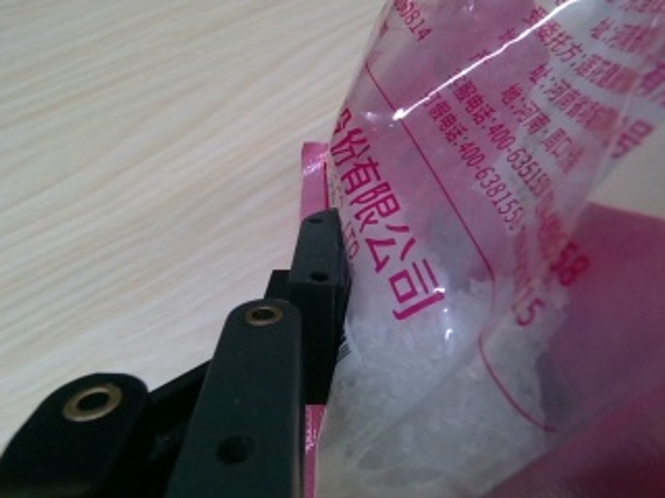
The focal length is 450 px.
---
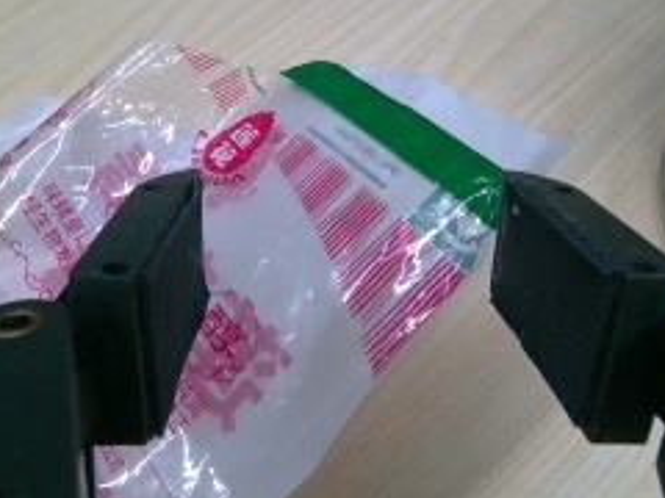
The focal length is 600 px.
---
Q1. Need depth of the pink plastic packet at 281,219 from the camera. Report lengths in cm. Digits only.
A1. 14.1

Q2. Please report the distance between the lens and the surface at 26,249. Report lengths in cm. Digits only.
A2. 14.6

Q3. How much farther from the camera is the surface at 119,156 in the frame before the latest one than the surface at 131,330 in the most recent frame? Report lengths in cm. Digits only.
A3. 12.7

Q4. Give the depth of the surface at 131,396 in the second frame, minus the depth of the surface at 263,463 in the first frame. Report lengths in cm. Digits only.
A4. 3.1

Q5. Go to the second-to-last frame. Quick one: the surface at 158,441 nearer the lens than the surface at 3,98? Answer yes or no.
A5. yes

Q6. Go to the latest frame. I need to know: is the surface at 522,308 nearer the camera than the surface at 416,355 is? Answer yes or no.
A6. yes

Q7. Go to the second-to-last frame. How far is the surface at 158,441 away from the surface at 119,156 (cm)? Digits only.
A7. 16.9

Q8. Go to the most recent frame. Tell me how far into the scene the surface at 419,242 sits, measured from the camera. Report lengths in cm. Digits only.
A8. 12.8

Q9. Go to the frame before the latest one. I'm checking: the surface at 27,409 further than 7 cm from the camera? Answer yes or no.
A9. yes

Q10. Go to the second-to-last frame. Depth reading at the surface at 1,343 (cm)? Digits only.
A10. 15.7

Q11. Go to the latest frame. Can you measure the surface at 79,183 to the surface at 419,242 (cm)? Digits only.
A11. 8.7

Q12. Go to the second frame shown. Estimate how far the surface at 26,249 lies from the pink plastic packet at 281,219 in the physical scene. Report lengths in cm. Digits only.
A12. 6.4

